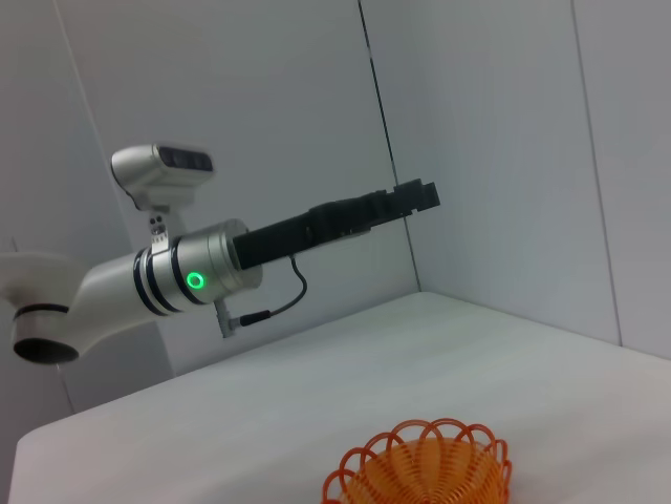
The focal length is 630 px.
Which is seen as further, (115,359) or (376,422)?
(115,359)

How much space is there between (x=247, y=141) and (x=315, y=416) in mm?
398

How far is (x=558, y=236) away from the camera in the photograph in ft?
2.121

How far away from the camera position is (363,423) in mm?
591

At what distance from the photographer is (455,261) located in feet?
2.799

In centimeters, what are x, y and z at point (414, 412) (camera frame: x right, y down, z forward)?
(6.8, 14.7, 59.1)

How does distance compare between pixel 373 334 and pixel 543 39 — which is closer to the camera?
pixel 543 39

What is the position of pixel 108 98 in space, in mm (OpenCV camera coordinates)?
(-290, -193, 794)

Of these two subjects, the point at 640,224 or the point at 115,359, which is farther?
the point at 115,359

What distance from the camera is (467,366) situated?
2.171 feet

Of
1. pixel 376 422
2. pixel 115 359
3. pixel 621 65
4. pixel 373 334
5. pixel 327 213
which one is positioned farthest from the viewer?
pixel 115 359

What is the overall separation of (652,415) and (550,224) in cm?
22.0

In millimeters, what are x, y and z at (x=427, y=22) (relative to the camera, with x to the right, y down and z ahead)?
(98, -265, 732)

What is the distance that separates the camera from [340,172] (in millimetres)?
904

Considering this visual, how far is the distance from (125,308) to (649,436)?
0.392m

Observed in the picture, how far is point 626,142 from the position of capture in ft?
1.733

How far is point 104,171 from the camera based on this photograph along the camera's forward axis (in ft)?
2.847

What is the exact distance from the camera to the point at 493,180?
71.6 cm

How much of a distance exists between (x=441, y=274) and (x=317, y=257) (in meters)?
0.180

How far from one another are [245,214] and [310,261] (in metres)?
0.116

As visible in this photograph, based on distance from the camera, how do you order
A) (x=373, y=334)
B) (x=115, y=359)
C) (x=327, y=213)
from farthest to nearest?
(x=115, y=359) > (x=373, y=334) > (x=327, y=213)

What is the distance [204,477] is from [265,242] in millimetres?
255

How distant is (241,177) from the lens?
2.822 feet
